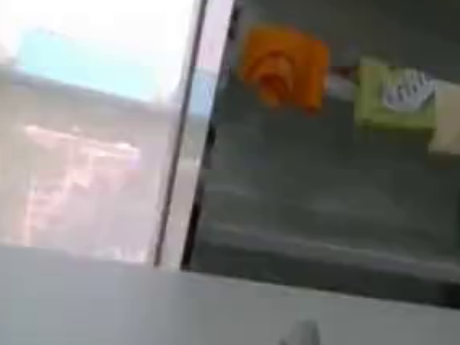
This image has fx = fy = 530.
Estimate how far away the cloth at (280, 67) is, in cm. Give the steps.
Real size ≈ 17.5 cm
Opposite edges: (242, 60), (324, 76)
Apparent size = √((324 − 242)² + (76 − 60)²) = 84 px
Distance from the camera = focal length × real size / apparent size = 530 × 17.5 / 84 = 110.4 cm
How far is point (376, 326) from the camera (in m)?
0.566
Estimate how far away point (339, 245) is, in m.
1.238
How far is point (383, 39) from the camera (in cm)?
154.9
